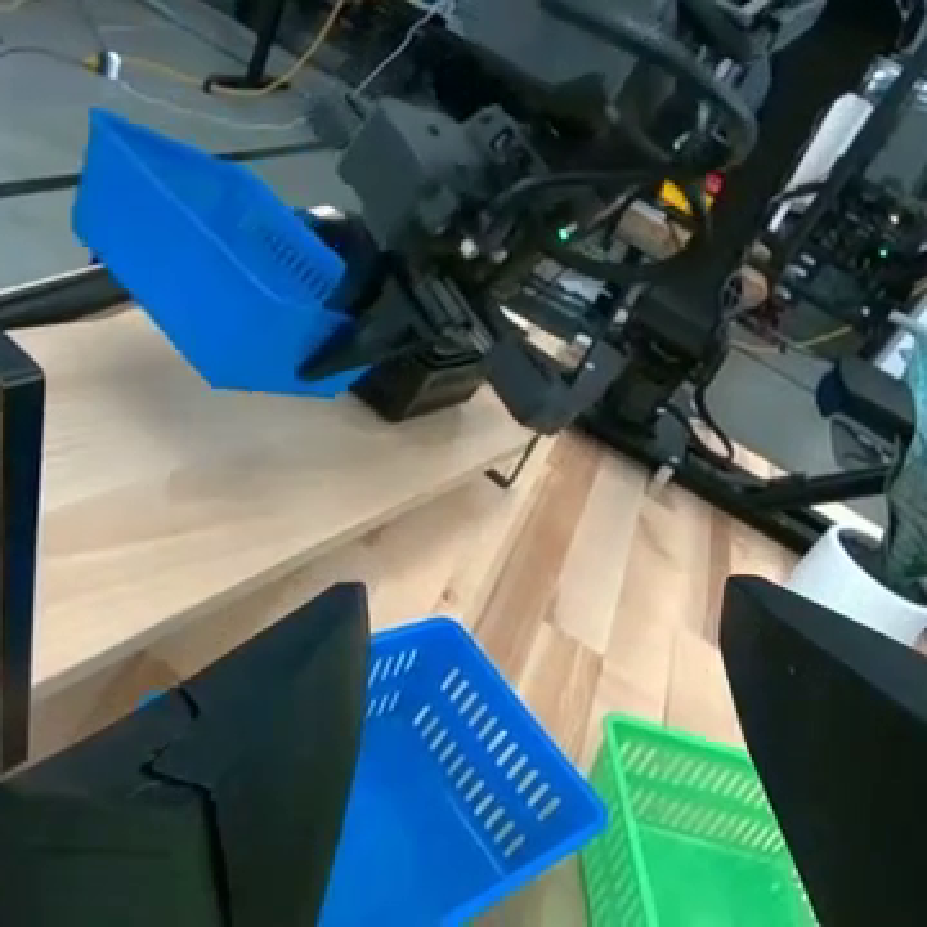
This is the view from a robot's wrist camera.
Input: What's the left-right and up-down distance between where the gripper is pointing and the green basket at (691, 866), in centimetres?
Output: right: 10.0 cm and down: 26.7 cm
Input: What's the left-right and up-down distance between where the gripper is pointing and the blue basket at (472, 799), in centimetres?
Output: left: 0.8 cm and down: 20.5 cm
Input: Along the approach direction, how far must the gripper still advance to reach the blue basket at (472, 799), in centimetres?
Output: 19.8 cm
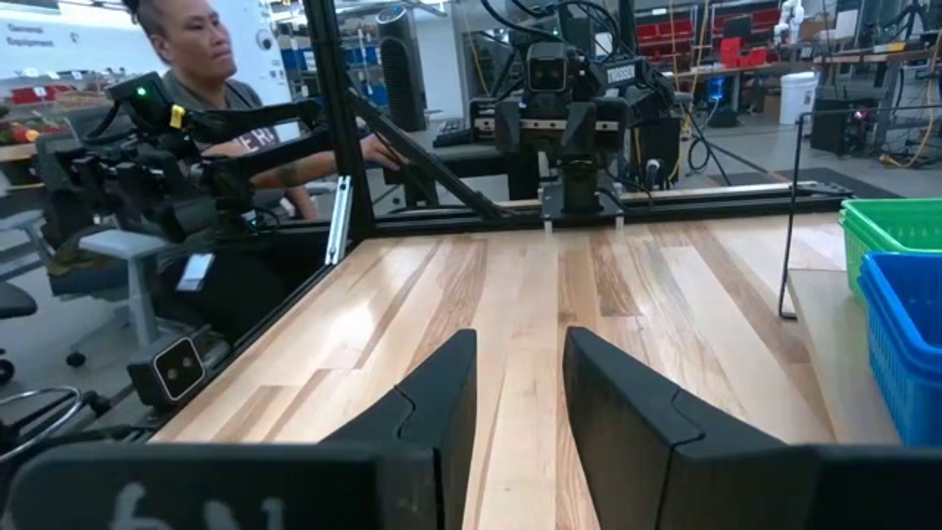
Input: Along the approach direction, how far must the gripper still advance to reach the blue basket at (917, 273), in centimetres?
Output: 15.3 cm
